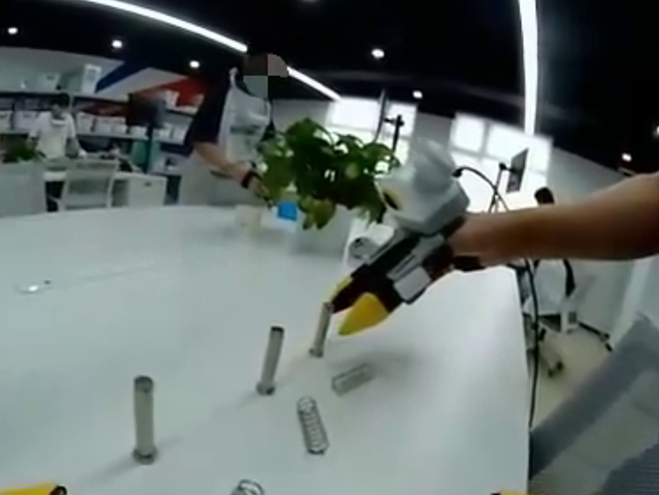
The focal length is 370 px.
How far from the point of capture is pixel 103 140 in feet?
13.911

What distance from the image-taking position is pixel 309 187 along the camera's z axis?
0.872m

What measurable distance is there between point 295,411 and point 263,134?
139.5 centimetres

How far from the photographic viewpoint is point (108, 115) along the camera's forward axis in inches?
167.80

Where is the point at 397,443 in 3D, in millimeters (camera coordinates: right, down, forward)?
(56, 149, 259)

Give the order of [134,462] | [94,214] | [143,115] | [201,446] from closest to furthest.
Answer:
[134,462]
[201,446]
[94,214]
[143,115]

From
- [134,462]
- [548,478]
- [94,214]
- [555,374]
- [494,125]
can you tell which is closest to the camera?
[134,462]

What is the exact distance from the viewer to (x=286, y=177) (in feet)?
2.926

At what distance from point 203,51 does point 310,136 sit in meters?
5.136

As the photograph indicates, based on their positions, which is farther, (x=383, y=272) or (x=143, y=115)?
(x=143, y=115)

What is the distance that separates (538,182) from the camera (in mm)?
4442

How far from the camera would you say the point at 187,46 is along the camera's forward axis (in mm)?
4714

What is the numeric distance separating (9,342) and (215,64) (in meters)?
5.733

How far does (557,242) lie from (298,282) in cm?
42.0

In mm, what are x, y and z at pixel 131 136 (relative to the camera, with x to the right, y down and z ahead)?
(-2548, -1601, 4341)

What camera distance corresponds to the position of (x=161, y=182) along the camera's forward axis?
3.142 m

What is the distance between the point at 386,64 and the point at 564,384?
4212mm

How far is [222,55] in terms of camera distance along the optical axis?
4969mm

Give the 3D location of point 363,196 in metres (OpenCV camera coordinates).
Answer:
(0.083, -0.125, 0.897)

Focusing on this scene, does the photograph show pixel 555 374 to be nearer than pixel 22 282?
No

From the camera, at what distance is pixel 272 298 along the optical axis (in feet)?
1.715

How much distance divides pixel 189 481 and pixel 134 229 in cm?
77.4

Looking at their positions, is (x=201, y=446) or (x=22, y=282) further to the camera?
(x=22, y=282)
